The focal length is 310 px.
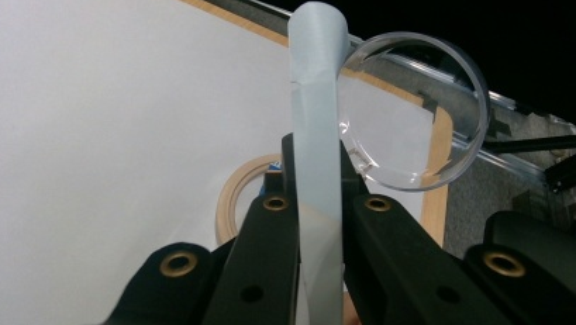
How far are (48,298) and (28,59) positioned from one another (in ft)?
0.759

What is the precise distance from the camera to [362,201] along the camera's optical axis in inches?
3.14

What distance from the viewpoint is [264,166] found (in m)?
0.184

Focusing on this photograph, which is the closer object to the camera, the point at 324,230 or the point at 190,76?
the point at 324,230

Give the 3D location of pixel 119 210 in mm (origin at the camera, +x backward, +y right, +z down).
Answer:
(-242, -135, 38)

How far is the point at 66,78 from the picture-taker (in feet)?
0.966

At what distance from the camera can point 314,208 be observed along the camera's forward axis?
2.98 inches

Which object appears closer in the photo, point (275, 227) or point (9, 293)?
point (275, 227)

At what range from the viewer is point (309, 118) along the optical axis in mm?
75

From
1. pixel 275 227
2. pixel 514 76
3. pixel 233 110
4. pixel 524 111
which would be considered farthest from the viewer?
pixel 524 111

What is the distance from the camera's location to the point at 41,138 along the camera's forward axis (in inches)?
10.18

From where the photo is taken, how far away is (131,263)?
0.225 m

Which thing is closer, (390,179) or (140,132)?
(390,179)

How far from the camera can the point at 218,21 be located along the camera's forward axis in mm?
384

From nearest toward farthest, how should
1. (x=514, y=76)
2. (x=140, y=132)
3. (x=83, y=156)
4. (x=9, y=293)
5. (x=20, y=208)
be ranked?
(x=9, y=293), (x=20, y=208), (x=83, y=156), (x=140, y=132), (x=514, y=76)

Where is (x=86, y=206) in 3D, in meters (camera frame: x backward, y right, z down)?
(-0.239, -0.158, 0.034)

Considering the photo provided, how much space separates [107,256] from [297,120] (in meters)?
0.216

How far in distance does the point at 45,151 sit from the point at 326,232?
0.912 feet

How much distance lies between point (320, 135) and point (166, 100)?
0.886 ft

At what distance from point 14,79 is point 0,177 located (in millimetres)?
105

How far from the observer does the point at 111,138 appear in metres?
0.272

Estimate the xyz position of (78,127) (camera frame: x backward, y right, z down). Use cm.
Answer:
(-27.1, -18.7, -3.1)

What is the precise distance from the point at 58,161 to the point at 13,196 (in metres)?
0.039
